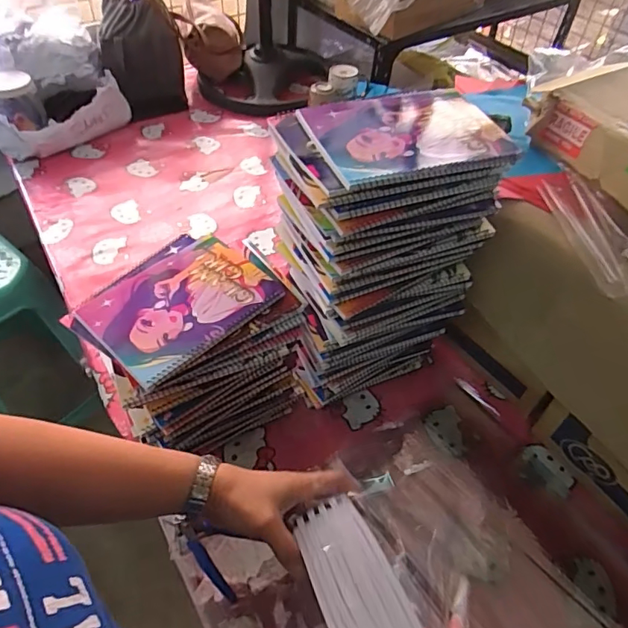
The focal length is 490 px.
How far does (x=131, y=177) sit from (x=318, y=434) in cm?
75.4

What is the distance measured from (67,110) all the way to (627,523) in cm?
137.9

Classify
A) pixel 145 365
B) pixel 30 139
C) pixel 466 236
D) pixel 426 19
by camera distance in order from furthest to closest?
pixel 426 19
pixel 30 139
pixel 466 236
pixel 145 365

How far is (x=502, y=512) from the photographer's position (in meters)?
0.659

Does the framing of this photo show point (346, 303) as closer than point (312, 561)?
No

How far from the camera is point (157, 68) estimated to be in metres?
1.297

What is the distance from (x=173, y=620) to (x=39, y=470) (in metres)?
1.032

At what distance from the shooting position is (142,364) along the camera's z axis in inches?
20.44

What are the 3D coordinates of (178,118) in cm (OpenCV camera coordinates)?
(-36.4, -52.5, 130.9)

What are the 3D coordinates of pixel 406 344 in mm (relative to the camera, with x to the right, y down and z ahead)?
(136, 46, 717)

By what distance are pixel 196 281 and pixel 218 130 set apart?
81.5cm

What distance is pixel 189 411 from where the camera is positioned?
0.583m

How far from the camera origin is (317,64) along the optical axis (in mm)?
1431

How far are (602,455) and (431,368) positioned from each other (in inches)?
10.47

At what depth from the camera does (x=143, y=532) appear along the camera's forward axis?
1.339m

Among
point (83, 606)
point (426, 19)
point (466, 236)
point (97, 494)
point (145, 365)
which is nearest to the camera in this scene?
point (83, 606)

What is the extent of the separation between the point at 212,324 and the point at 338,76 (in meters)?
1.025

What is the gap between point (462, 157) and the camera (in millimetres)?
497

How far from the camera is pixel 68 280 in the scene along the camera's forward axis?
89.9 centimetres

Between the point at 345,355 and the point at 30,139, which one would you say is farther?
the point at 30,139

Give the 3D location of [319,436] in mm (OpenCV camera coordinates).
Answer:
(8, 183, 725)

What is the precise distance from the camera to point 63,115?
117.5 cm

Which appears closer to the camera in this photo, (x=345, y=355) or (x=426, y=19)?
(x=345, y=355)
